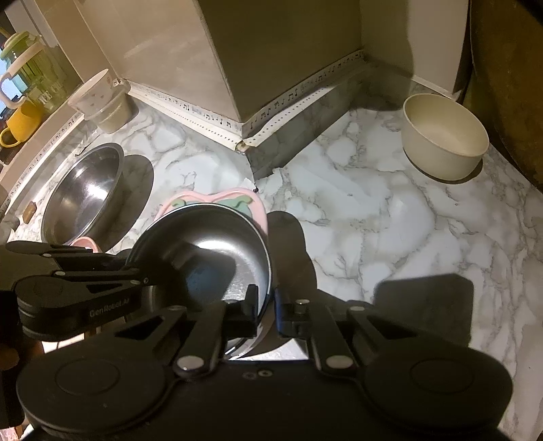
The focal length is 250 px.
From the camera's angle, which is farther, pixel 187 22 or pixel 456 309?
pixel 456 309

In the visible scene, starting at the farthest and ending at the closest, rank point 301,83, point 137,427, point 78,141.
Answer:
point 78,141 → point 301,83 → point 137,427

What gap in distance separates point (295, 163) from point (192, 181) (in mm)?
135

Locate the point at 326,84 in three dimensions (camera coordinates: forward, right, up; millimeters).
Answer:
(276, 76, 184)

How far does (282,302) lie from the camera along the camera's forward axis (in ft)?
0.374

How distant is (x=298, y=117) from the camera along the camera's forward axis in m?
0.266

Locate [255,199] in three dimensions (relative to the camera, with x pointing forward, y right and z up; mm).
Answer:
(182, -9, 22)

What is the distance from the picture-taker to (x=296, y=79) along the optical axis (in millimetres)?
248

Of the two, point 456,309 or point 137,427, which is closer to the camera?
point 137,427

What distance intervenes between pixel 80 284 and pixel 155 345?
92 mm

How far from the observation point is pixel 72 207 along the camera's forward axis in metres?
0.346

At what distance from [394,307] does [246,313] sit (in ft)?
0.525

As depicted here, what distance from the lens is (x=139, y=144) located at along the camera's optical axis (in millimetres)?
403

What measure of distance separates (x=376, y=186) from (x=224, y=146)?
17.6cm

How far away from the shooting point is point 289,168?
0.295 metres

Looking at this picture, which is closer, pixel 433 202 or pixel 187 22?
pixel 187 22

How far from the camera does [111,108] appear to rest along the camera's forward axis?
1.349ft

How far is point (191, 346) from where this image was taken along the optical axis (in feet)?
0.206

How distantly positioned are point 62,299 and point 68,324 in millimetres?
13

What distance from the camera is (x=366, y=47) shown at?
0.924ft

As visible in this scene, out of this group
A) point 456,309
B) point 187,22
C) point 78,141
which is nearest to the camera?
point 187,22

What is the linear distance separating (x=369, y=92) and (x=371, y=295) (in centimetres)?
31.2

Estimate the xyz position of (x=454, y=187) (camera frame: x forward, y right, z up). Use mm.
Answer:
(239, 224, 51)
